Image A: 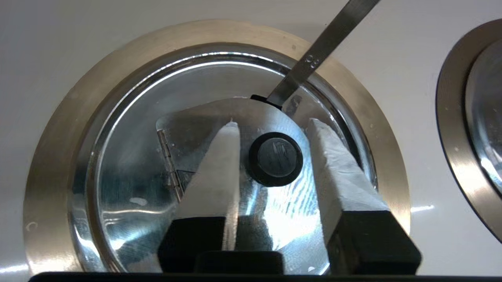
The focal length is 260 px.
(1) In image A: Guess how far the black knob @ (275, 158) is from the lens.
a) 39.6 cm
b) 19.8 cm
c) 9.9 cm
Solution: b) 19.8 cm
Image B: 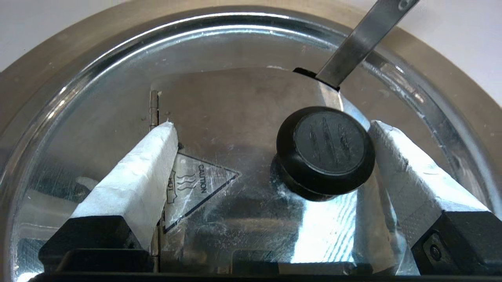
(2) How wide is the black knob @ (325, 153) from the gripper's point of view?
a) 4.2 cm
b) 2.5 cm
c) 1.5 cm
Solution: a) 4.2 cm
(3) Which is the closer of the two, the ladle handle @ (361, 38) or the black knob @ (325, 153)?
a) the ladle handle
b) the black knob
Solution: b) the black knob
